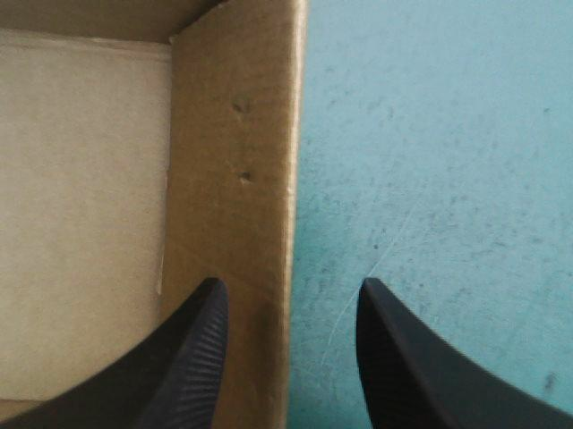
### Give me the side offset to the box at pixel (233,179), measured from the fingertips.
1.9 cm left.

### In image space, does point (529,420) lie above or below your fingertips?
In the camera image, point (529,420) is below the fingertips.

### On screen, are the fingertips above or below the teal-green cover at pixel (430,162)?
In the frame, the fingertips are below the teal-green cover at pixel (430,162).

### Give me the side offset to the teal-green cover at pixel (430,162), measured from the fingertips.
7.3 cm right.

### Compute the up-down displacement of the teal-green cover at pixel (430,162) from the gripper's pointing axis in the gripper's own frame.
0.7 cm up relative to the gripper axis.

